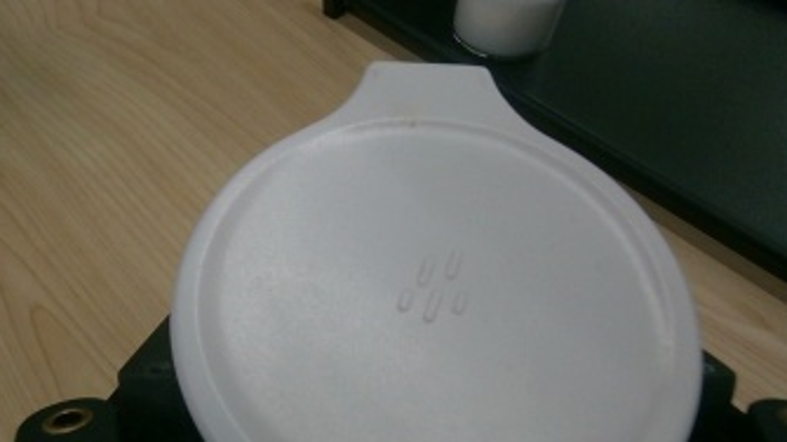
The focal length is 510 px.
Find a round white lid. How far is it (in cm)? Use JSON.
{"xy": [435, 320], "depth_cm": 7.1}
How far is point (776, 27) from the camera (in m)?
0.303
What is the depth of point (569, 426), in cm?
6.5
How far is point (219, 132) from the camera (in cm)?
26.2
